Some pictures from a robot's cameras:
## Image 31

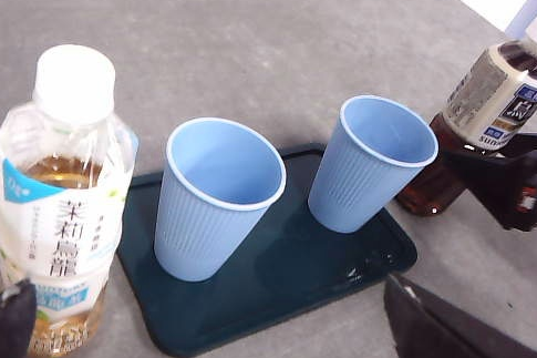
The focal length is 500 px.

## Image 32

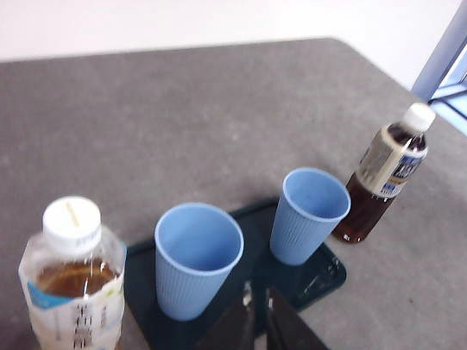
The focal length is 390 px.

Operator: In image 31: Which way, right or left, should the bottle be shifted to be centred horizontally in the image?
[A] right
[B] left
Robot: A
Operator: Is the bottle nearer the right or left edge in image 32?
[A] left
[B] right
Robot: B
